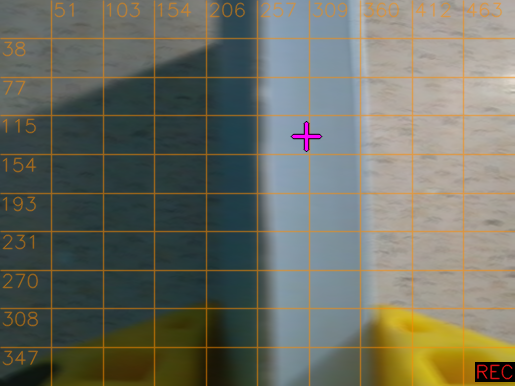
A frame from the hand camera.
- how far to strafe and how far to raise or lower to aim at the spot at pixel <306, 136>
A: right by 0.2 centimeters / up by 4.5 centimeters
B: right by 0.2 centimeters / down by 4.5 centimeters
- A
